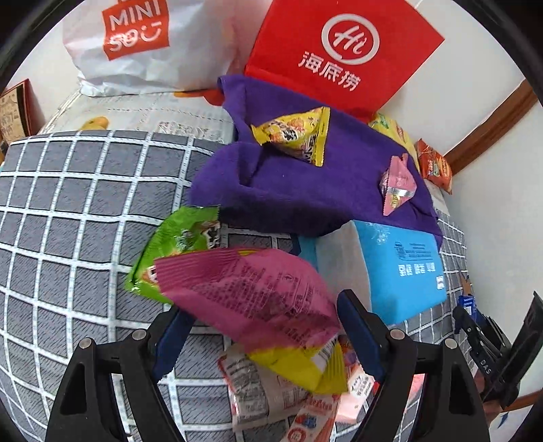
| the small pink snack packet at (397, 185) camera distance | 9.2 in |
